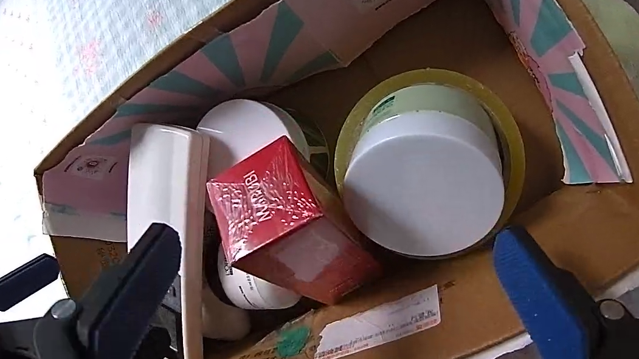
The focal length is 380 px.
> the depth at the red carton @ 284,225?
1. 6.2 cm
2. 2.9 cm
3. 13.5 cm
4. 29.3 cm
3
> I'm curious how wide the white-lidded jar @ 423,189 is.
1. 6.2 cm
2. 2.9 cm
1
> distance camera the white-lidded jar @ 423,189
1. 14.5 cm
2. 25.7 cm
1
